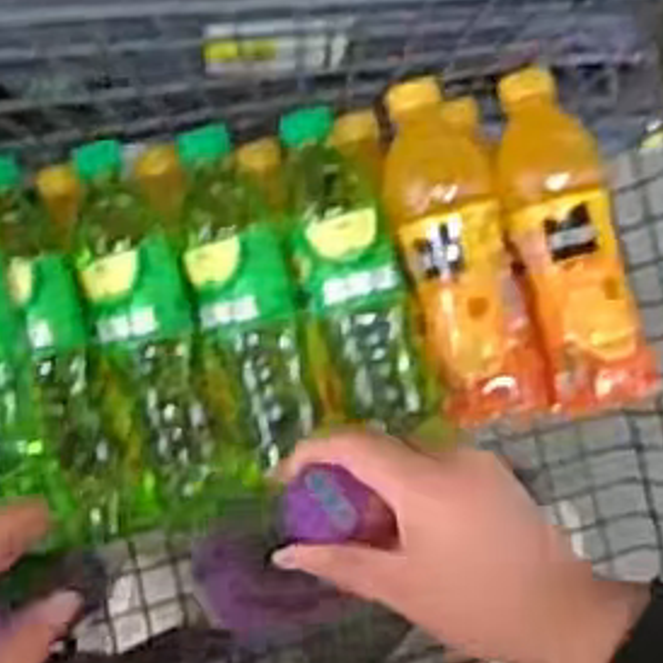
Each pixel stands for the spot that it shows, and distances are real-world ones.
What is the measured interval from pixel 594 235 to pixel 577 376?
82 mm

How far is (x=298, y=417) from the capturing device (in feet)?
2.747

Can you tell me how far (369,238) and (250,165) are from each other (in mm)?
108

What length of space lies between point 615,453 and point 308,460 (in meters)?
0.437

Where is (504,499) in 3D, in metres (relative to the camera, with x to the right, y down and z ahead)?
(0.063, 0.061, 0.514)

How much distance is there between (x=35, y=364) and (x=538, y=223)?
12.01 inches

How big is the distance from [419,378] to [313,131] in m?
0.159

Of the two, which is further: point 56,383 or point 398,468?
point 56,383

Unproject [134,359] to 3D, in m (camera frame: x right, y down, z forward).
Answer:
(-0.116, 0.016, 0.823)

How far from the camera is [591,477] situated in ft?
3.053

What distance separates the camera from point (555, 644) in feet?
1.649

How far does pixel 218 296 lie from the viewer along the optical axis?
0.821m

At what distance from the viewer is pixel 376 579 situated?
0.530m

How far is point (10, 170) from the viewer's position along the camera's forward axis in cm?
85.4

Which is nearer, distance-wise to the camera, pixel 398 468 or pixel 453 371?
pixel 398 468

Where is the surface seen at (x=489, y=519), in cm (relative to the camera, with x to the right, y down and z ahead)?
(5.8, 6.8, 51.2)

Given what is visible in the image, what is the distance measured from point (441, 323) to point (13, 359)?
0.250m

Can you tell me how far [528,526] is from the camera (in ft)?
1.686

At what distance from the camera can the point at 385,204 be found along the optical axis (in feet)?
2.704

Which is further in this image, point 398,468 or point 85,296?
point 85,296

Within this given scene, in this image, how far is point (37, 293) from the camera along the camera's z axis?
817mm
